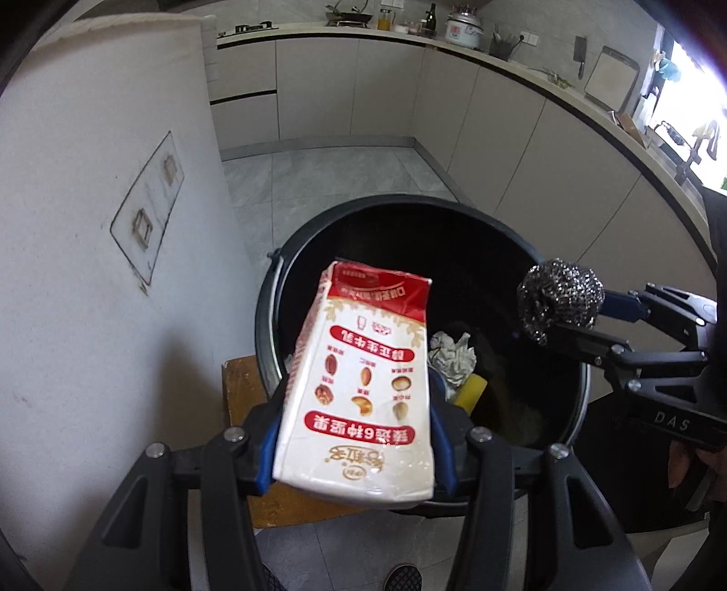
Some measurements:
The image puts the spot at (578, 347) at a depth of 0.113 m.
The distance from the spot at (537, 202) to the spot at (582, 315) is 0.973 m.
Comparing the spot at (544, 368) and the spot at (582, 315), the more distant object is the spot at (544, 368).
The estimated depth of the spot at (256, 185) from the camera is 1.306 m.
